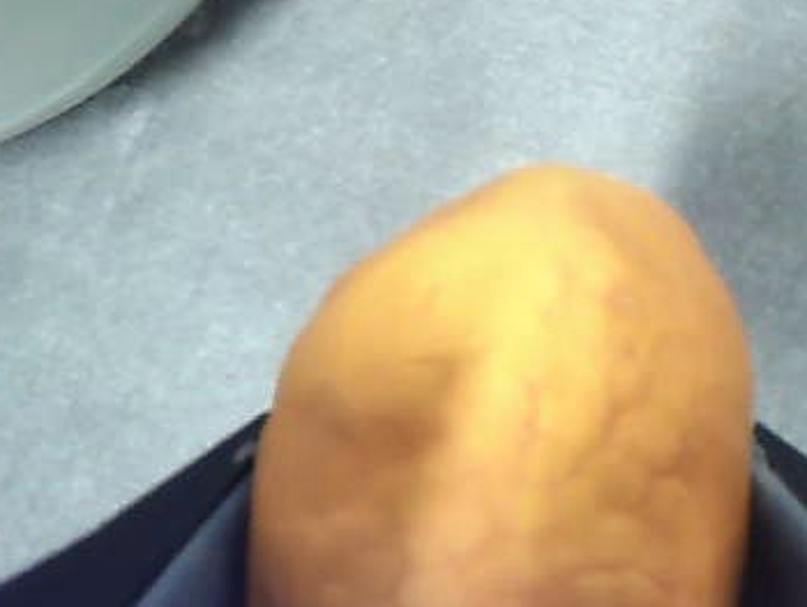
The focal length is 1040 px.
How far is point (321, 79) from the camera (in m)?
0.261
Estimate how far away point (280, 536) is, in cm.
9.7
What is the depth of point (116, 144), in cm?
26.8
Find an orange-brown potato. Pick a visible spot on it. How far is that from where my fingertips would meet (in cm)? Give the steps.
Where the fingertips would meet: pixel (501, 440), depth ≈ 13.4 cm
Orange-brown potato: pixel (501, 478), depth ≈ 8.6 cm
Ahead = object depth − fingertip depth = 8.6 − 13.4 = -4.8 cm
Right of the fingertips ≈ 0.0 cm
Down from the fingertips ≈ -0.6 cm
Distance = √(ahead² + right² + down²) = √((-4.8)² + 0.0² + (-0.6)²) = 4.8 cm
